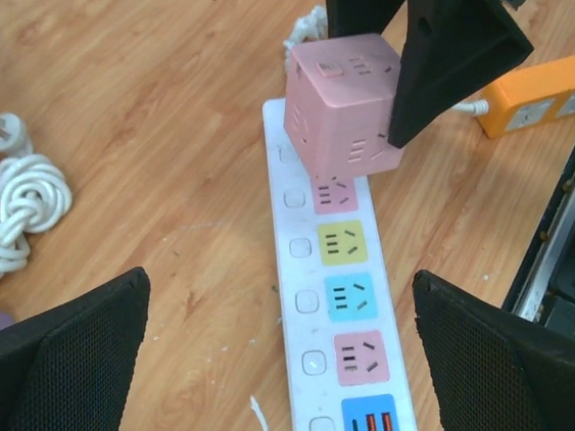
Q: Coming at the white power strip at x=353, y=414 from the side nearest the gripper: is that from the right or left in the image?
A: Left.
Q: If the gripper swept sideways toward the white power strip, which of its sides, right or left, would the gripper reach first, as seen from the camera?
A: Left.
